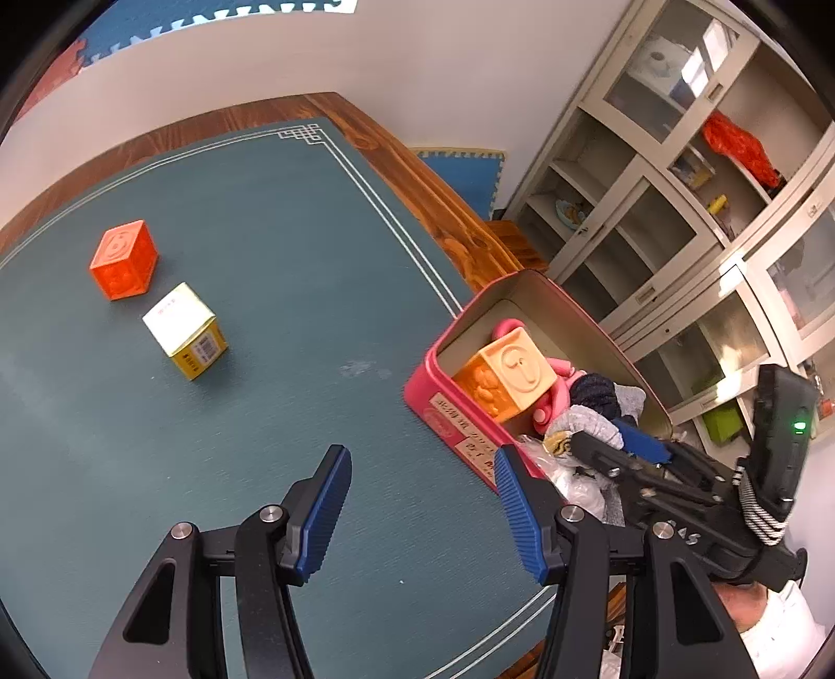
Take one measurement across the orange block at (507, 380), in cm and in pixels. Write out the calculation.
True span ≈ 5.4 cm
Edges: (483, 347), (527, 407)
Apparent span = √((527 − 483)² + (407 − 347)²) = 74 px
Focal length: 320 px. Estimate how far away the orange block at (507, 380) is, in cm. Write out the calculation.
Distance from the camera = focal length × true span ÷ apparent span = 320 × 5.4 ÷ 74 = 23.4 cm
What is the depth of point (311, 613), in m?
0.168
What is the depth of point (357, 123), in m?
0.462
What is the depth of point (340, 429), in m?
0.235
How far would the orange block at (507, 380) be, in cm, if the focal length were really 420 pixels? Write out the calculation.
Distance from the camera = focal length × true span ÷ apparent span = 420 × 5.4 ÷ 74 = 30.6 cm
